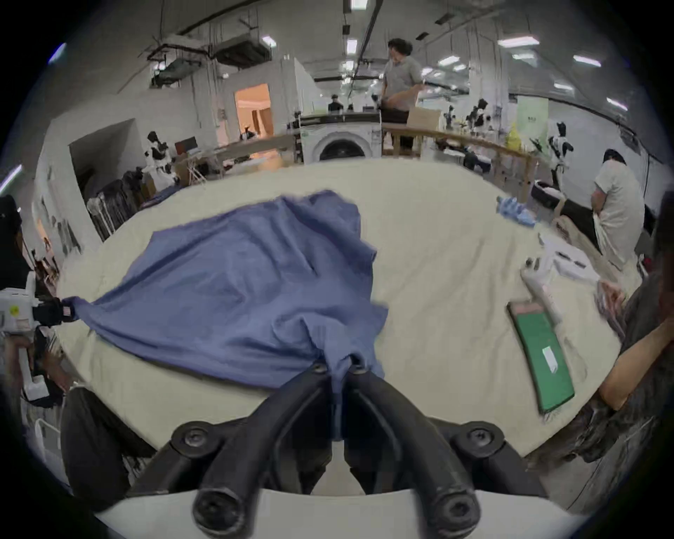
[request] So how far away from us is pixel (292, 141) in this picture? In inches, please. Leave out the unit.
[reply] 54.7
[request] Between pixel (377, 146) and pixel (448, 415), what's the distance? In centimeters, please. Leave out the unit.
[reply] 154.1
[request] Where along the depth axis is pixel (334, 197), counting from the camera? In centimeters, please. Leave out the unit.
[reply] 41.7
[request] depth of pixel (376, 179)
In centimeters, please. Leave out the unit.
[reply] 64.0
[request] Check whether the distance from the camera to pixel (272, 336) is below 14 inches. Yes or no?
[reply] Yes.
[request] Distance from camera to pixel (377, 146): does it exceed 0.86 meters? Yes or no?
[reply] Yes.
